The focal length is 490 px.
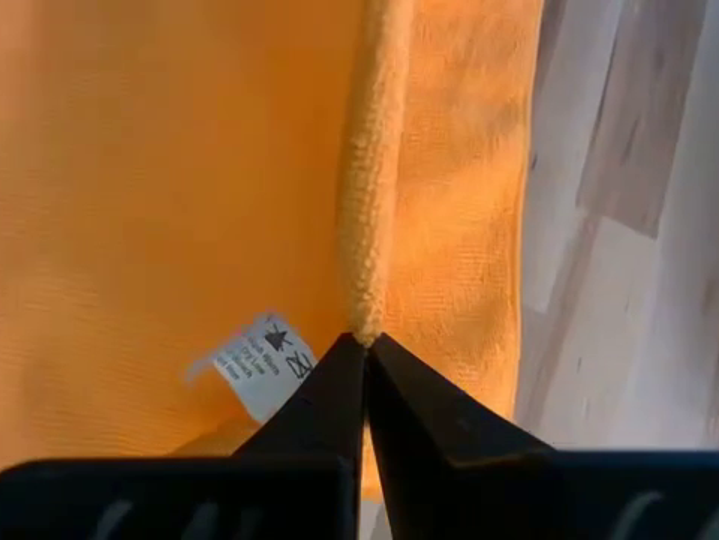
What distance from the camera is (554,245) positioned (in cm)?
19.8

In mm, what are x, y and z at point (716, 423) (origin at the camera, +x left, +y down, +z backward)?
(-151, 65, -216)

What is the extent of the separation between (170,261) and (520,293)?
0.13 metres

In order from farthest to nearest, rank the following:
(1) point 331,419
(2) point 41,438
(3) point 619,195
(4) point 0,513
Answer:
(3) point 619,195
(2) point 41,438
(1) point 331,419
(4) point 0,513

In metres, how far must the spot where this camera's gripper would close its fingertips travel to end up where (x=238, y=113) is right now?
0.10

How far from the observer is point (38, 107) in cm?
14.0

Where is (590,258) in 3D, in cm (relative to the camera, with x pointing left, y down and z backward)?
(-9.3, -0.4, -20.3)

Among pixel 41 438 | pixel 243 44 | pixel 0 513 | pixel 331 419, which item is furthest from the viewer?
pixel 243 44

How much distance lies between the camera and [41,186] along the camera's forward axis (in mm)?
138

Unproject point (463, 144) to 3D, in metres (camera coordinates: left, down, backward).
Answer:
(-0.038, -0.046, -0.181)

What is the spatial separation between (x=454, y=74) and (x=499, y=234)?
0.206 ft

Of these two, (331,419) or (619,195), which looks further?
(619,195)

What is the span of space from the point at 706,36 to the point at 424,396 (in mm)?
255

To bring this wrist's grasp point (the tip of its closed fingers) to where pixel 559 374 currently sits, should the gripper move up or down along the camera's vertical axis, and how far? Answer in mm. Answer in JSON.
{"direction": "down", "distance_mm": 21}

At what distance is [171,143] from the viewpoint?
0.15 meters

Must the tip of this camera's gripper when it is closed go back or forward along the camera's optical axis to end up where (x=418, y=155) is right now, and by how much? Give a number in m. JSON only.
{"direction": "forward", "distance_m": 0.065}

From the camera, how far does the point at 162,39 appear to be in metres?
0.15

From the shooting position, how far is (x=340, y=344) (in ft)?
0.32

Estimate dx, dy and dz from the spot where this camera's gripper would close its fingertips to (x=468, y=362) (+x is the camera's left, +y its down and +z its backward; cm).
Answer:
(-3.4, 1.2, -5.8)

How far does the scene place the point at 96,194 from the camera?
0.14 m

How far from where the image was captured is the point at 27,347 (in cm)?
13.1

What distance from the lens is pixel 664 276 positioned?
0.21m

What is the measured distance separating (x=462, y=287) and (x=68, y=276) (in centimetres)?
12.7

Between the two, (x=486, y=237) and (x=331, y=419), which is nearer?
(x=331, y=419)

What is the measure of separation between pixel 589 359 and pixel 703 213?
90 millimetres

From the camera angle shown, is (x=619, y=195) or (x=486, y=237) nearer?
(x=486, y=237)

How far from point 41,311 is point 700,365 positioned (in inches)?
9.94
